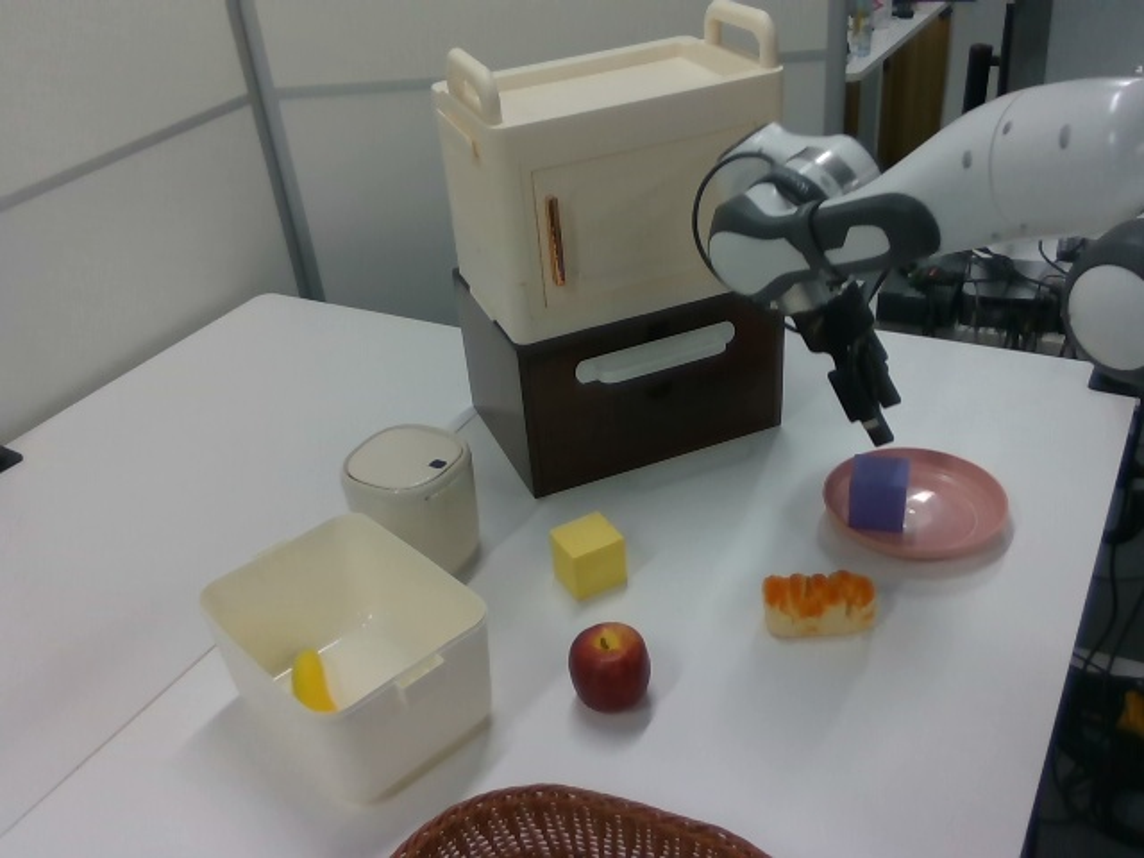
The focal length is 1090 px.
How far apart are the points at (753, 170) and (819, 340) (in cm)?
19.1
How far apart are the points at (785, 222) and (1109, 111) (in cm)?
27.7
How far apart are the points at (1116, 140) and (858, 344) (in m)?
0.472
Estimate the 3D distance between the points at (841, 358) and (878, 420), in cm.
7.6
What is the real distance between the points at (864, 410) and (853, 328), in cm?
8.5
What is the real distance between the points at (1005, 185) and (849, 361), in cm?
37.4
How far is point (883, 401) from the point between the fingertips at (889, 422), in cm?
4.4
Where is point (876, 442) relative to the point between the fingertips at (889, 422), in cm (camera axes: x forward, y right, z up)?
-4.6, -2.7, -2.1
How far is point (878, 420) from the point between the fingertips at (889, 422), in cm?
6.1
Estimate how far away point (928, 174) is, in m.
0.817
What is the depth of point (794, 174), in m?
0.991
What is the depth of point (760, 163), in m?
1.058
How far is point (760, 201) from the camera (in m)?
0.976
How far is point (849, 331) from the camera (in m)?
1.119
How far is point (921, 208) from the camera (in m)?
0.823
